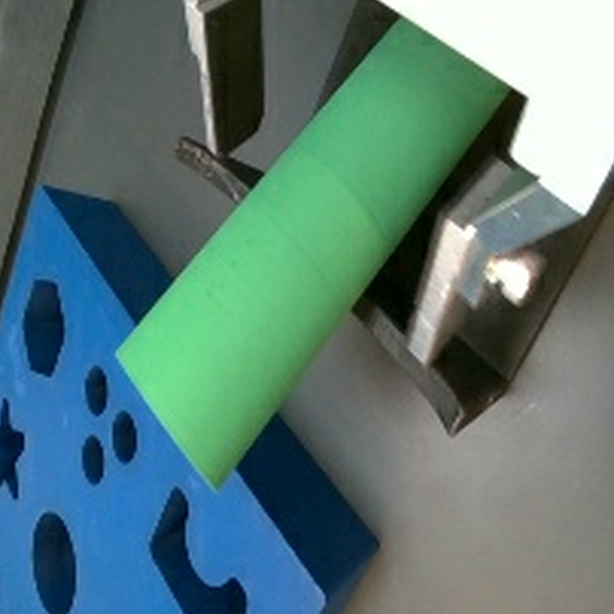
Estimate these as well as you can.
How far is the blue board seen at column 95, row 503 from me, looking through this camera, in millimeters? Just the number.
232
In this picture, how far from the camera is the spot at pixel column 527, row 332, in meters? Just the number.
0.174
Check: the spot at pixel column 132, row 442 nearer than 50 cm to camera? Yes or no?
yes
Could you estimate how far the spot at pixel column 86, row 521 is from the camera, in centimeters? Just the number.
23.6
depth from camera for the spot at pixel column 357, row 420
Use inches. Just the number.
8.5
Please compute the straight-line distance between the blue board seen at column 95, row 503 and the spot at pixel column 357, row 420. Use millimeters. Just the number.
134
